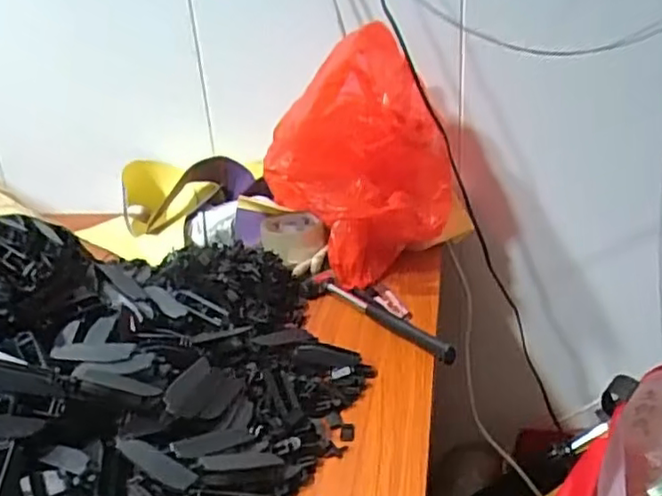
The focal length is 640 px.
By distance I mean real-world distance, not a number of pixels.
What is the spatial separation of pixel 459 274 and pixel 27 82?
80.2cm

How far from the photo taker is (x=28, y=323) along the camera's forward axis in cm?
58.5

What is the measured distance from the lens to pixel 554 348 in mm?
1139

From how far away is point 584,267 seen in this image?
44.38 inches

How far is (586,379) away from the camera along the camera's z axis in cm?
114.2

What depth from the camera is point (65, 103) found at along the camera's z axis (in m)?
1.133

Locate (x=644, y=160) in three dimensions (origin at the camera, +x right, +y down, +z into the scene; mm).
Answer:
(531, -148, 1067)

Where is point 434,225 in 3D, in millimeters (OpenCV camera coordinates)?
(142, -31, 871)

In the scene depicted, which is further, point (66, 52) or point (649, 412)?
point (66, 52)

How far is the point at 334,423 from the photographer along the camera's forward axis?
2.021 feet

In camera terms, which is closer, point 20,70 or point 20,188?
point 20,70

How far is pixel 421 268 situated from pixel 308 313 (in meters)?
0.204

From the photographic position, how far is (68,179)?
128.9 centimetres

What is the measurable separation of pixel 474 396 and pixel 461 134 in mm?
456

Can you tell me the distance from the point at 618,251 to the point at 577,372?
232 mm

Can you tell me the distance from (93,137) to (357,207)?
0.651m

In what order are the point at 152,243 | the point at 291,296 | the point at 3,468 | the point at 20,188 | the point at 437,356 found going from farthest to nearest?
1. the point at 20,188
2. the point at 152,243
3. the point at 291,296
4. the point at 437,356
5. the point at 3,468

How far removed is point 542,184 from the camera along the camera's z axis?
107.8 centimetres

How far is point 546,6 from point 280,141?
0.385 metres

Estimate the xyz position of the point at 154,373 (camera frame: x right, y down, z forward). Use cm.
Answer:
(-15.7, 11.2, 57.4)

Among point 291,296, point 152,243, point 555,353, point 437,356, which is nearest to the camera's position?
point 437,356

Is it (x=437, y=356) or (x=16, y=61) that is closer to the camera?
(x=437, y=356)

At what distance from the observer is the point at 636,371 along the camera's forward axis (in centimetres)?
115.7
